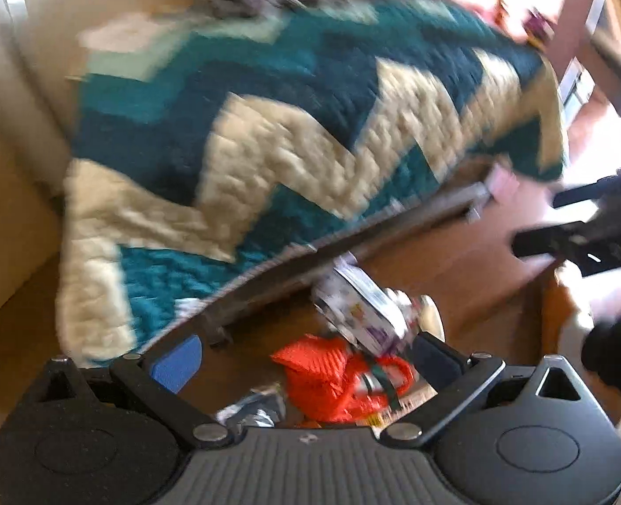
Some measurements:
depth from camera for point [274, 223]
Measure in millimeters. Digits only.
323
Of point [415, 91] and point [61, 226], which lies nearer to the camera?
point [415, 91]
If you stretched a string from point [415, 91] straight to point [563, 298], how long would it be? Measure in millimeters. Digits only.
486
Camera-to-point [563, 298] range? Measure in millimeters. Digits only.
481
Given point [528, 374] and point [544, 276], return the one farther from the camera.
point [544, 276]
Based on this photo, what's the distance between point [274, 223] and point [151, 25]? Measure in millimeters. Digits only.
409
Is point [151, 25] out past 200 millimeters from the camera? Reply YES or NO.
YES
Find the real distance, not the image one, between point [544, 276] and point [528, 374]. Measure in millimeters. Digits only.
644
